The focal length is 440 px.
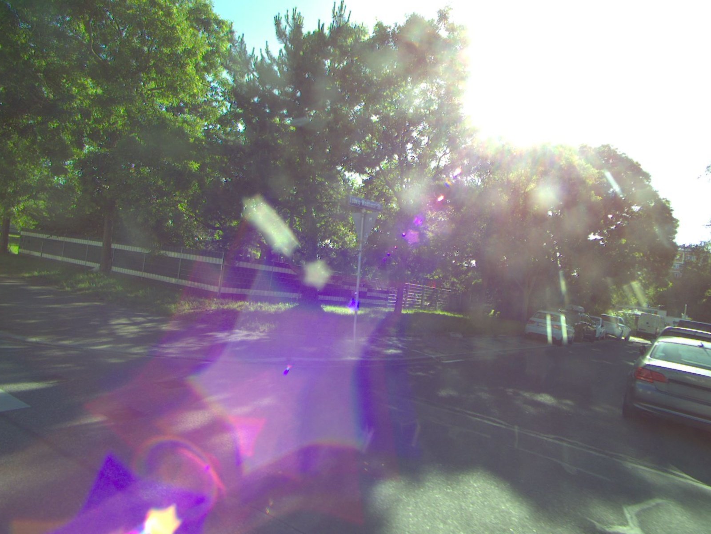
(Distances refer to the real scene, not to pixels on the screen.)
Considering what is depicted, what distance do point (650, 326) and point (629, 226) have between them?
17790mm

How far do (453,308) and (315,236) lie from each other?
24568 millimetres

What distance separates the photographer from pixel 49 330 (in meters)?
7.45

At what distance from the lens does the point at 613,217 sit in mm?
36119

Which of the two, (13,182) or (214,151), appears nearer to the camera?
(214,151)

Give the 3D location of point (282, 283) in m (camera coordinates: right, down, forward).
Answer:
(-3.11, 0.68, 18.83)

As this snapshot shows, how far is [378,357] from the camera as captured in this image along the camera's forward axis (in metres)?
9.35

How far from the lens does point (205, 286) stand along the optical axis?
55.0 ft

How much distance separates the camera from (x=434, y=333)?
1465 cm

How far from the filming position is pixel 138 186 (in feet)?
42.5

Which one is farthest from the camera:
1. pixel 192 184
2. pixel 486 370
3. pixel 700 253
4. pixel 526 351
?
pixel 700 253

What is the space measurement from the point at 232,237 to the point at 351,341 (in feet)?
14.7

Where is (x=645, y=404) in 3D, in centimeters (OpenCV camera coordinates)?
(421, 192, 620)

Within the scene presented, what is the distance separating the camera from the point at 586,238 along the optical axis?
3030 centimetres

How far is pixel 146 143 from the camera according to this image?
13902 mm

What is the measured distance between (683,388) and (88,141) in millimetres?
19756

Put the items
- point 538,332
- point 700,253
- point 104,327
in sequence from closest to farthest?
point 104,327 < point 538,332 < point 700,253

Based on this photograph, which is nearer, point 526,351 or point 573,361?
point 573,361

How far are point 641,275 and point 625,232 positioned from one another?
3491mm

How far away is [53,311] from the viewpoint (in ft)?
29.7

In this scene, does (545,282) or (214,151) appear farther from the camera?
(545,282)

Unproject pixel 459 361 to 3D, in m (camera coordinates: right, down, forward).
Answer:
(2.59, 2.28, 10.82)

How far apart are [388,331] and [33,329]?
27.4 ft
